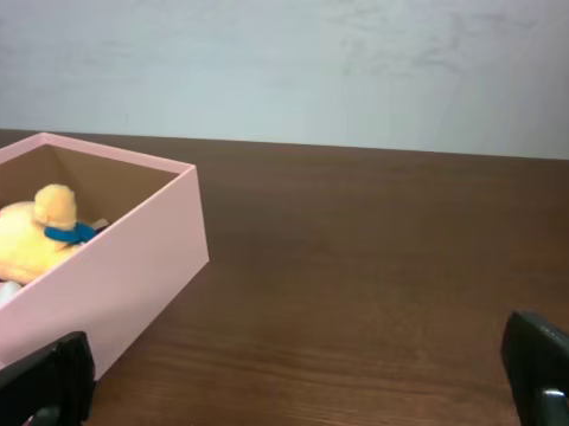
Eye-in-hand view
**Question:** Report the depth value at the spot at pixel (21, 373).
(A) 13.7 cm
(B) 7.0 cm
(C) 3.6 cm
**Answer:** (B) 7.0 cm

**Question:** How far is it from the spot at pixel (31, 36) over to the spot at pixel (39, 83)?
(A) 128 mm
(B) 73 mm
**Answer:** (B) 73 mm

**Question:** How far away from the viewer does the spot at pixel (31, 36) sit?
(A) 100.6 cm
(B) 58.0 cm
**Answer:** (B) 58.0 cm

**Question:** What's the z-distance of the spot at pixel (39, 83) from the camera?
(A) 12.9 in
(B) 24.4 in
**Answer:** (B) 24.4 in

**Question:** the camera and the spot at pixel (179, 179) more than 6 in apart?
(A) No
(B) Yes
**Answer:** (B) Yes

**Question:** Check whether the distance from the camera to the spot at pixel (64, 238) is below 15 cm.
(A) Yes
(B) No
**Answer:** (B) No

